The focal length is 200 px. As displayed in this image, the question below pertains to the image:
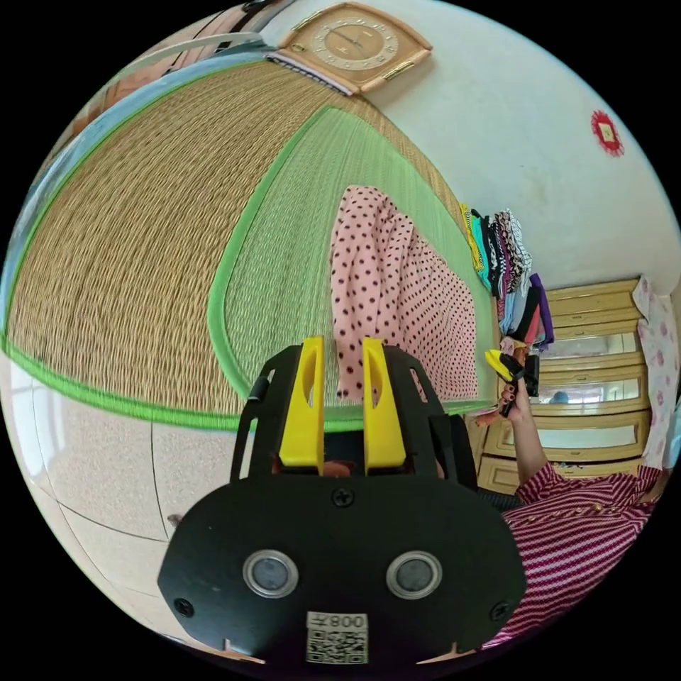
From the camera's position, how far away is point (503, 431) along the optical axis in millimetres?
1346

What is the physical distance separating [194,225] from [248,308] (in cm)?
11.1

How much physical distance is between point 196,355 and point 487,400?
110.3cm

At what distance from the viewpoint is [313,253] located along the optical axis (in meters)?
0.241

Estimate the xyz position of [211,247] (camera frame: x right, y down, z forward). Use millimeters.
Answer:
(-135, -100, 161)

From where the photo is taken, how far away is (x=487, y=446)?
1433 mm

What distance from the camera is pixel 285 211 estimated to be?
8.47 inches

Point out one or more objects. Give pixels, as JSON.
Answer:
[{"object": "cabinet", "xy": [596, 369]}, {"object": "clock", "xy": [355, 46]}, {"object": "mat", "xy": [164, 206]}, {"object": "short sleeve", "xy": [397, 298]}]

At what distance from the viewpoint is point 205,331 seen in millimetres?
157

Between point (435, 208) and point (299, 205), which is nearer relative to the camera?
point (299, 205)

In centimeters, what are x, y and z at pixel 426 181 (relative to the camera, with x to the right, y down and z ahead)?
(31.1, -61.4, 55.5)

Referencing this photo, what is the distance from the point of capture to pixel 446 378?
0.432 m

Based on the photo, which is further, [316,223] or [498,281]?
[498,281]

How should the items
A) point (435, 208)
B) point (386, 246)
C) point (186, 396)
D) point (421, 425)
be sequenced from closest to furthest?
point (421, 425) < point (186, 396) < point (386, 246) < point (435, 208)

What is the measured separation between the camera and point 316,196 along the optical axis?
247mm

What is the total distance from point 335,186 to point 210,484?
102.6 centimetres

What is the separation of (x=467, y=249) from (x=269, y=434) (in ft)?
3.513

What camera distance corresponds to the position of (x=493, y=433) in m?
1.426
